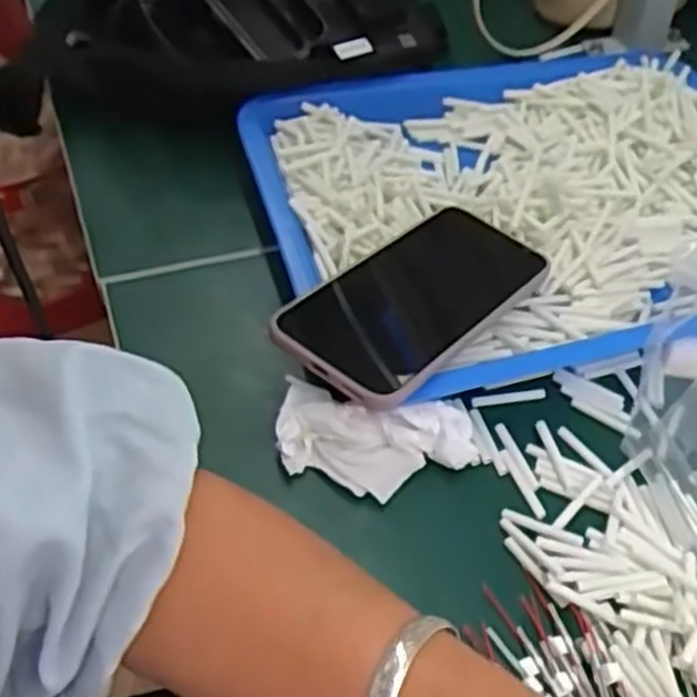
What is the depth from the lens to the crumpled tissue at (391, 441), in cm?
39.8
